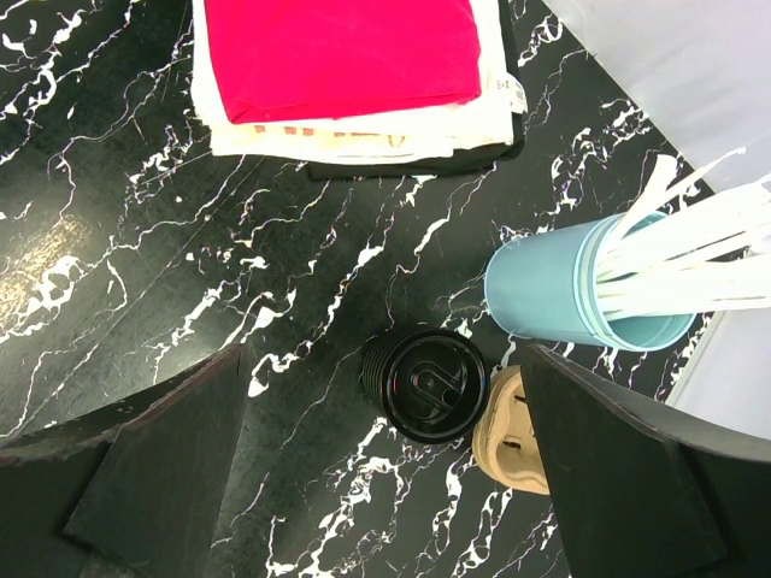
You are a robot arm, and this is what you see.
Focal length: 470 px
Someone meant to say 'the right one' of the teal cup at (542, 276) and the black ribbed cup at (424, 373), as the camera sees them, but said 'the left one' by mistake. Which did they intend, the black ribbed cup at (424, 373) or the teal cup at (542, 276)?
[A] the teal cup [B] the black ribbed cup
A

In which direction, leftward or rightward from the camera, would a sideways sweep of the black ribbed cup at (424, 373) bring it into contact with the teal cup at (542, 276)?
[A] rightward [B] leftward
A

Were the photo printed and hung upside down on a wall, which of the black ribbed cup at (424, 373) or the teal cup at (542, 276) would be seen nearer the ceiling?
[A] the teal cup [B] the black ribbed cup
B

